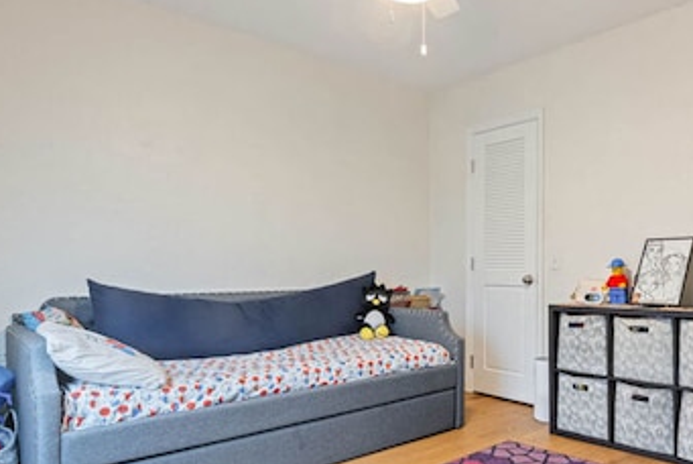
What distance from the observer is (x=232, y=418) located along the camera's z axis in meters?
2.55

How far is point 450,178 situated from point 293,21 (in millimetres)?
1701

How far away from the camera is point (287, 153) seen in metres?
4.01

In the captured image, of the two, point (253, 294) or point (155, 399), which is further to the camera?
point (253, 294)

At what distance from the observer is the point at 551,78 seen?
12.1 feet

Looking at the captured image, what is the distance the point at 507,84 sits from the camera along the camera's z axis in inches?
158

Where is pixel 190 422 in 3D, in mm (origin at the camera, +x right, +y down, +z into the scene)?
(-615, 790, 2460)

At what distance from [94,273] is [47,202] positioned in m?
0.42

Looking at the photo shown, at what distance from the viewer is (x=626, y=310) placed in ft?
8.95

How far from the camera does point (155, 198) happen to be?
353cm

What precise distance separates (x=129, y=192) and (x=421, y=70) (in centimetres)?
216

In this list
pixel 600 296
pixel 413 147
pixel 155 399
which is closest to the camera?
pixel 155 399

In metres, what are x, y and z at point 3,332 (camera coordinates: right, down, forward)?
(-1.61, 0.50, 3.08)

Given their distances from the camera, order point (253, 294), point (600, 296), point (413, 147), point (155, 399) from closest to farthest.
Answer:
point (155, 399), point (600, 296), point (253, 294), point (413, 147)

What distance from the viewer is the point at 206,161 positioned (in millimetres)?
3695

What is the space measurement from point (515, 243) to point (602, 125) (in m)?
1.04

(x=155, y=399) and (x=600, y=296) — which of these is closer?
(x=155, y=399)

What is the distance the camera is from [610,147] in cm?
329

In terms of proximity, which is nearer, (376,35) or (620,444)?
(620,444)

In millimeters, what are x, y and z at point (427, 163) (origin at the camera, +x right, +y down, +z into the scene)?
(718, -574, 4696)

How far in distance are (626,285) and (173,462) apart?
2.48 metres

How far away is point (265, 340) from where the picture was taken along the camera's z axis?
335 cm

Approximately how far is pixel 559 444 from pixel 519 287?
126 cm
